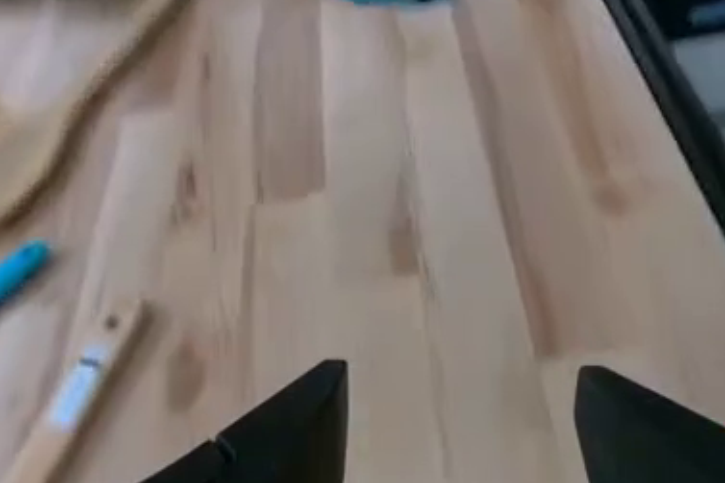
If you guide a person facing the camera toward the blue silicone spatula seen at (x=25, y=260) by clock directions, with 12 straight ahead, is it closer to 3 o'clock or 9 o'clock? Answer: 3 o'clock
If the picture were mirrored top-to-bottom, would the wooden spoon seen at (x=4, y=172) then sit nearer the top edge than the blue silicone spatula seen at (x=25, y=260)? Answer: No
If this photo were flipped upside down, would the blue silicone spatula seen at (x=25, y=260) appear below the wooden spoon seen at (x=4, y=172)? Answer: No
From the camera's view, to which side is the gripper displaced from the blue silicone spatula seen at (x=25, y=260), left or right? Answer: Right
